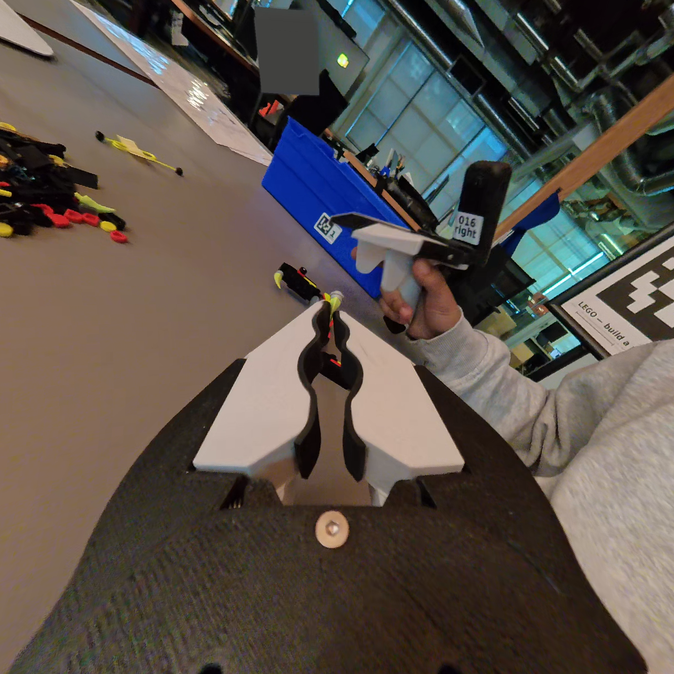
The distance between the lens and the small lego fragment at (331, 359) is 0.241 m.
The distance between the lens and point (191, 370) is 0.164 m.
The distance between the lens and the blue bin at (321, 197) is 0.431 m.
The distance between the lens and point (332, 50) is 4.647 m.
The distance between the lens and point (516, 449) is 0.362 m.
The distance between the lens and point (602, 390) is 0.323 m.
